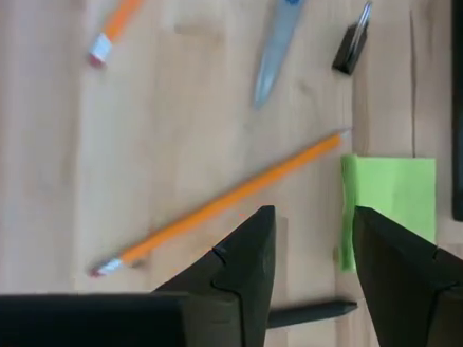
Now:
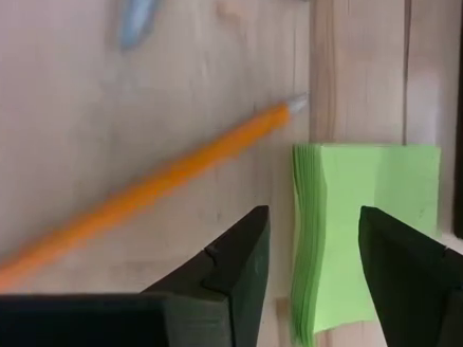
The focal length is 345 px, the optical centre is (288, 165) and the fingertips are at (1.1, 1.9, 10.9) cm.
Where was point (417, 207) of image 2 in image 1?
[423, 196]
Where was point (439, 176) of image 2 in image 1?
[435, 177]
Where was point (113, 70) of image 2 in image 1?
[251, 118]
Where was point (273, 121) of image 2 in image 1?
[331, 142]
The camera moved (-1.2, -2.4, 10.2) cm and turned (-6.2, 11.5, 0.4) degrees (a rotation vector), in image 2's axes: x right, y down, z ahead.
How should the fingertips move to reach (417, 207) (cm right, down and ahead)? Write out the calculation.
In image 1: (423, 196)
Lens distortion: small
Corrected for the turn = (423, 196) rotated by (6.2, -11.5, -0.4) degrees = (348, 157)
Shift in x = 348 - 417 = -69 px
Pixels from centre = 348 - 288 = 60 px
Depth = (focal length · move right - pixels from centre · move ahead) / shift = (345 · (-1.2) - 60 · 10.2) / (-69) = (-414 - 612) / (-69) = -1026 / (-69) = 14.9 cm
Right of the camera = (x - centre x) · depth / focal length = (417 - 288) · 14.9 / 345 = 5.6 cm
Down from the camera = (y - centre y) · depth / focal length = (207 - 165) · 14.9 / 345 = 1.8 cm
Offset = (right, down, depth) - fingertips = (5.6, 1.8, 14.9) - (1.1, 1.9, 10.9) = (4.5, -0.1, 4.0) cm
If I closed now, would that point be between the fingertips? no
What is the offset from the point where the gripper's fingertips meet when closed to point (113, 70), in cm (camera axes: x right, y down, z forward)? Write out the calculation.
In image 1: (251, 118)
Lens distortion: small
Corrected for the turn = (251, 118) rotated by (6.2, -11.5, -0.4) degrees = (176, 77)
Shift in x = 176 - 113 = 63 px
Pixels from centre = 176 - 288 = -112 px
Depth = (focal length · move right - pixels from centre · move ahead) / shift = (345 · (-1.2) - (-112) · 10.2) / 63 = (-414 - (-1142.4)) / 63 = 728.4 / 63 = 11.6 cm
Right of the camera = (x - centre x) · depth / focal length = (113 - 288) · 11.6 / 345 = -5.9 cm
Down from the camera = (y - centre y) · depth / focal length = (70 - 165) · 11.6 / 345 = -3.2 cm
Offset = (right, down, depth) - fingertips = (-5.9, -3.2, 11.6) - (1.1, 1.9, 10.9) = (-7.0, -5.1, 0.7) cm
If I closed now, would that point be between the fingertips? no
